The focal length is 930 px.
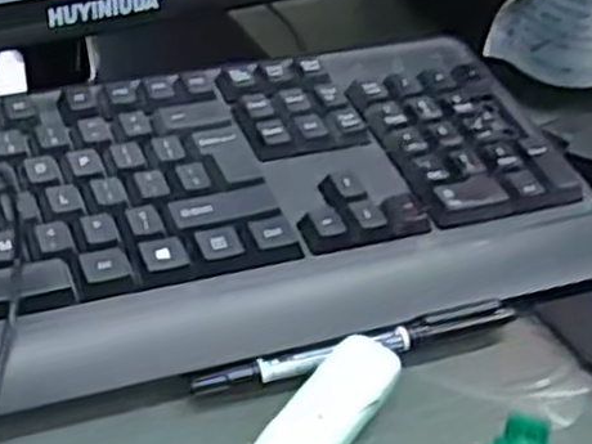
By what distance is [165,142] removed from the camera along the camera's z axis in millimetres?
416

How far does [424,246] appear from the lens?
1.358 ft

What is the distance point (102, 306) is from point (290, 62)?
175mm

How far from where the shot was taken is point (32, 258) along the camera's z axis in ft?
1.164

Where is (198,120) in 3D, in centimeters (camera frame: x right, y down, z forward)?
(-4.5, -4.7, 43.2)

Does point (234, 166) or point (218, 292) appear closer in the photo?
point (218, 292)

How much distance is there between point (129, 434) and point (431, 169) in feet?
0.611

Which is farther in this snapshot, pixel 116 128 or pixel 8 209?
pixel 116 128

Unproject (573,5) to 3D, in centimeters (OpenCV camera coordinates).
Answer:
(14.1, -11.2, 52.3)

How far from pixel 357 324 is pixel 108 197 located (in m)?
0.115

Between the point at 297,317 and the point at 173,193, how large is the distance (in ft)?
0.245

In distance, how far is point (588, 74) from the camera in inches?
21.49

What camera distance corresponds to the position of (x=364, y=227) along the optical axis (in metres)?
0.406

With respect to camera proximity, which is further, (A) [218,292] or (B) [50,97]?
(B) [50,97]

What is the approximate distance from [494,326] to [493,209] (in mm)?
54

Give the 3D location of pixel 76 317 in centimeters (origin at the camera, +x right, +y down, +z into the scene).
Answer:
(-8.4, 3.6, 34.9)

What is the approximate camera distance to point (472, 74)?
1.628ft

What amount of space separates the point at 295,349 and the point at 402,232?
0.076 meters

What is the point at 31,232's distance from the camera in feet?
1.192

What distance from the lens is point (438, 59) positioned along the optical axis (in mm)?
506

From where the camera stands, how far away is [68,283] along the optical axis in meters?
0.351
